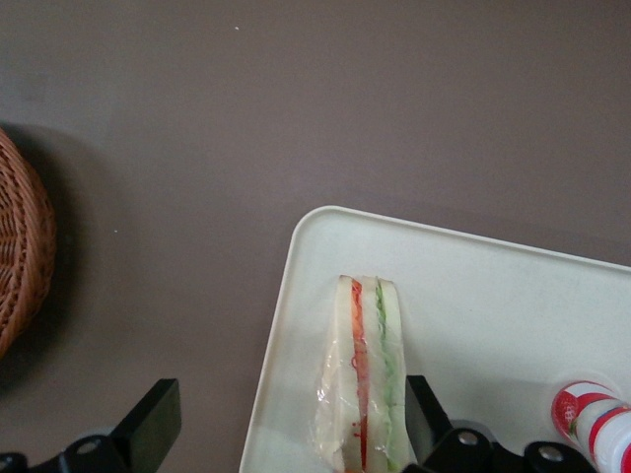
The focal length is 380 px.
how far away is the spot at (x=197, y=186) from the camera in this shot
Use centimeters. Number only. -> 35.2
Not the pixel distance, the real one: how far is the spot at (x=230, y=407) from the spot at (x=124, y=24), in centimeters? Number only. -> 37.9
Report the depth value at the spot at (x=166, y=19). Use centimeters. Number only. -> 36.6
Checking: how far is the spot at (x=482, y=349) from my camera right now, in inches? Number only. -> 12.0
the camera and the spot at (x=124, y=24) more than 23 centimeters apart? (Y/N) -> Y
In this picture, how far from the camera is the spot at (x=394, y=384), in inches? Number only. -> 9.7
